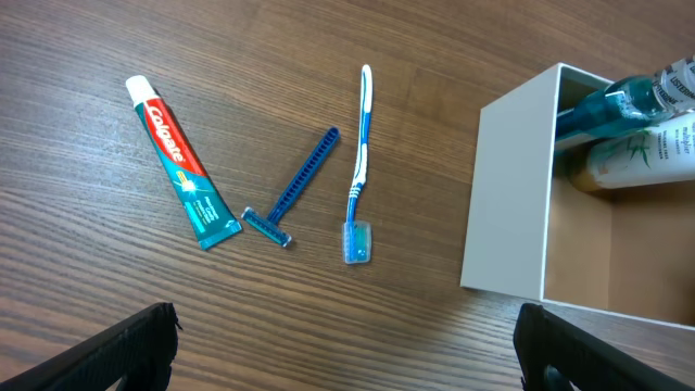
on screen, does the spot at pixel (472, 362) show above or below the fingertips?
below
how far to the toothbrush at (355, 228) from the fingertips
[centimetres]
21.8
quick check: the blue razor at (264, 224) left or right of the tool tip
left
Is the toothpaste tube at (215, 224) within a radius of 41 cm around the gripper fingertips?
yes
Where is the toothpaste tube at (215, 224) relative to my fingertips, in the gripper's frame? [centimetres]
10.6 to the left, 7.2 down, 17.3 forward
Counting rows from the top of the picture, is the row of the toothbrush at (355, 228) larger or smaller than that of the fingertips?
smaller
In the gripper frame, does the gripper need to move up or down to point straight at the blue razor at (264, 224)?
down
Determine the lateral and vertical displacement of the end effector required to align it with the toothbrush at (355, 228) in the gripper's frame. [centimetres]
0.7 to the right, 9.1 down
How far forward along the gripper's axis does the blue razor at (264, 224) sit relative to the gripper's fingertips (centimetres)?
18.0
